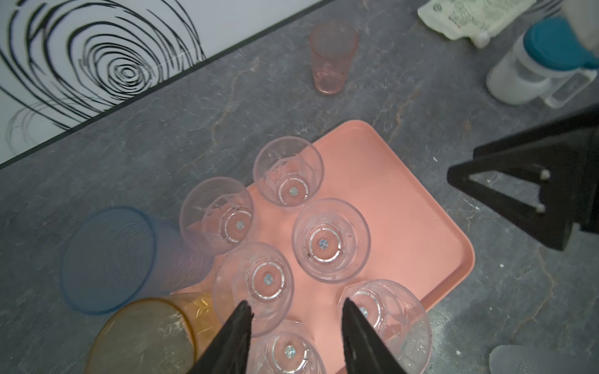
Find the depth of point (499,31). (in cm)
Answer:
Approximately 40.9 cm.
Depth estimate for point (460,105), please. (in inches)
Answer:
Close to 14.5 in.
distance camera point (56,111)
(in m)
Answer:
0.391 m, roughly.
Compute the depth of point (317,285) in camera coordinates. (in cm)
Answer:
It's 29.3 cm away.
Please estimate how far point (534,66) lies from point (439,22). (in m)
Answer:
Roughly 0.187 m.
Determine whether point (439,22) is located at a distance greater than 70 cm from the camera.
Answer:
nope
